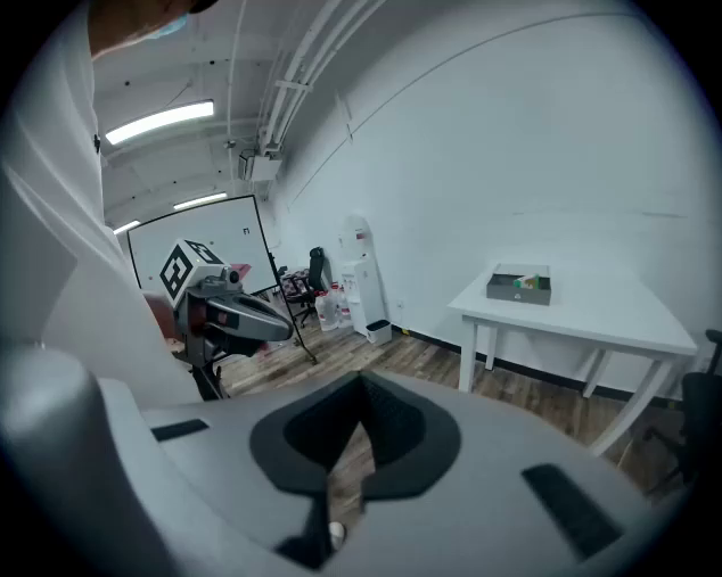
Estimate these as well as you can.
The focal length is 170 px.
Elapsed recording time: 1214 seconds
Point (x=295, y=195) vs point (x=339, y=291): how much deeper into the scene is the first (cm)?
49cm
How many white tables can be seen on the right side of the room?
Just one
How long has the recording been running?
The recording has been running for 1214 seconds.
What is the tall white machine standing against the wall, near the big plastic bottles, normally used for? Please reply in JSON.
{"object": "water dispenser", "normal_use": "dispensing drinking water"}
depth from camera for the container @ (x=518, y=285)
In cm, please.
46cm
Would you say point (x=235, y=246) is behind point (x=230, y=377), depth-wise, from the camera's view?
Nope
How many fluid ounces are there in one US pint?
There are 16 US fluid ounces in one US pint.
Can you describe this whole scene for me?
This is a wide, fisheye view of a bright indoor room with pale walls, a wood-look floor and strip lights on the ceiling. A person in a white top stands on the left near a handheld gripper device with black-and-white markers, and another gripper fills the foreground. A white table with an open grey box on it stands to the right, with office chairs and a whiteboard also in view.
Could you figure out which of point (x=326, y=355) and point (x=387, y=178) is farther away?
Point (x=326, y=355)
